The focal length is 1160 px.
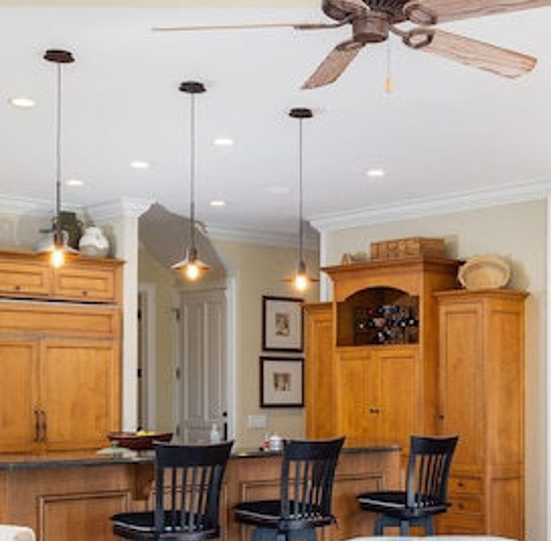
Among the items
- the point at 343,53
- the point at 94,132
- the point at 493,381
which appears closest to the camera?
the point at 343,53

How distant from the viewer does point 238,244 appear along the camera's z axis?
10.4 meters

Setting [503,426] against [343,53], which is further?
[503,426]

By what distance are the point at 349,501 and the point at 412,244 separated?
9.29 ft

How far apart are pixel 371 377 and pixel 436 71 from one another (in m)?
3.81

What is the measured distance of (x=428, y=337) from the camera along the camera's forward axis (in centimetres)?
816

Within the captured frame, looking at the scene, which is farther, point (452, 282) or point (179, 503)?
point (452, 282)

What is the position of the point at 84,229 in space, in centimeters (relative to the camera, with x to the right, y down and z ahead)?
(-144, -31, 887)

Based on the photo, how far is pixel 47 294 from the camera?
8.49 m

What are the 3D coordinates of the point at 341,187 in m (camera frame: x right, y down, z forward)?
(0.46, -0.58, 8.06)

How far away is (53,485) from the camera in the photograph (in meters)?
5.08

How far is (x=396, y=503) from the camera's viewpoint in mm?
5815

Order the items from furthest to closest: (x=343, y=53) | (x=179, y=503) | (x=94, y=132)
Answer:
1. (x=94, y=132)
2. (x=179, y=503)
3. (x=343, y=53)

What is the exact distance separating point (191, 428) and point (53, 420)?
2215 millimetres

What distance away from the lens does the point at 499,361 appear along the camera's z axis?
7.81 m

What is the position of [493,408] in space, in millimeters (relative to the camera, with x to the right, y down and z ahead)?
(1477, 934, 7768)

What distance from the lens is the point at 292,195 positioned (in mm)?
8436

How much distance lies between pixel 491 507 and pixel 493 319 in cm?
127

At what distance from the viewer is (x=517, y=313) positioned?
7.95m

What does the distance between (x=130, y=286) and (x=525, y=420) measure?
3130mm

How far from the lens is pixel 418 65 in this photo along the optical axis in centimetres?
501

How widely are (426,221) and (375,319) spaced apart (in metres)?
0.87

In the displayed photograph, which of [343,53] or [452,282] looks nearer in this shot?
[343,53]
